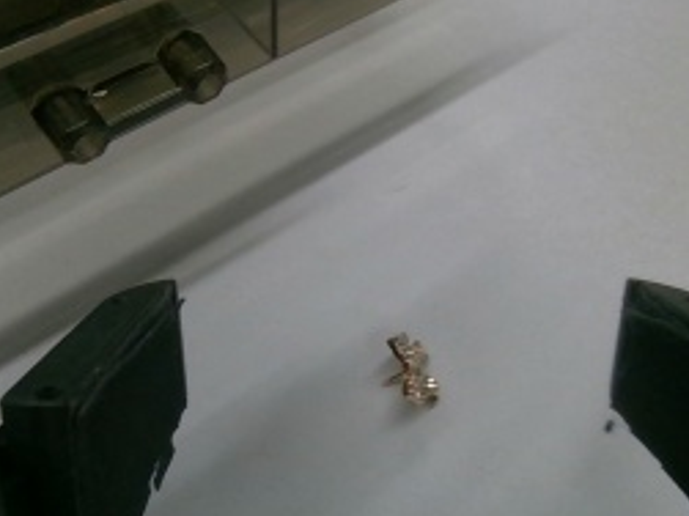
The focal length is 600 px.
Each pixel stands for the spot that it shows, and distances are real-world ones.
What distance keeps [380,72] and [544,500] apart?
0.426 ft

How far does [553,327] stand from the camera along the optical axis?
14.7cm

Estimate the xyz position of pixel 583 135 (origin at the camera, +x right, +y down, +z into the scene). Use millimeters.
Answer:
(71, -36, 180)

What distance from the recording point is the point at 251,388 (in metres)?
0.13

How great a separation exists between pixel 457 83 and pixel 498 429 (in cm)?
10.8

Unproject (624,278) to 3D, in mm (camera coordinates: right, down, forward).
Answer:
(73, 5, 155)

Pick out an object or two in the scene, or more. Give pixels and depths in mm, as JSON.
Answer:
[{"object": "small gold earring", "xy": [413, 369], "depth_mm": 136}]

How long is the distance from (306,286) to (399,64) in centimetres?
8.5

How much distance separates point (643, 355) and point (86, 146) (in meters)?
0.10

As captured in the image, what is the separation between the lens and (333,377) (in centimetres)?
13.7

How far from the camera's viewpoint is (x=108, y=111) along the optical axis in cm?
10.7

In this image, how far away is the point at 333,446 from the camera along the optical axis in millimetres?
129

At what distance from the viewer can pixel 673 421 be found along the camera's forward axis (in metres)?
0.08

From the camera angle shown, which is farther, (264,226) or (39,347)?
(264,226)

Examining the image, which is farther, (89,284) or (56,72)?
(89,284)

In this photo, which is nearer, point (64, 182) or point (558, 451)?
point (558, 451)

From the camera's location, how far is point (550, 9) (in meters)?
0.21

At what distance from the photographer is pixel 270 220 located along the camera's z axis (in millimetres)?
157
